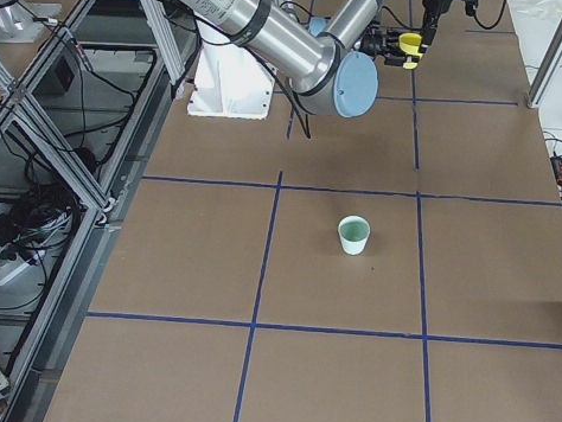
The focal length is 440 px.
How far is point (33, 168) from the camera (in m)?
2.13
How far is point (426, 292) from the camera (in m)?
1.07
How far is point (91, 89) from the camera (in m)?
2.58
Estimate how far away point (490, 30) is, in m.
1.69
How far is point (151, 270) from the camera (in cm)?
110.2
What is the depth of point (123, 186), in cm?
229.2
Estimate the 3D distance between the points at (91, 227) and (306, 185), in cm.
133.6
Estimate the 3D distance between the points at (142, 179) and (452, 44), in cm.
118.0
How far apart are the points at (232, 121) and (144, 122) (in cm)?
138.0
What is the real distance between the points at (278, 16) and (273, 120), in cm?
70.9
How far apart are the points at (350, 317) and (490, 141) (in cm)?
71.3
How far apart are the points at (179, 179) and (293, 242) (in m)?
0.40
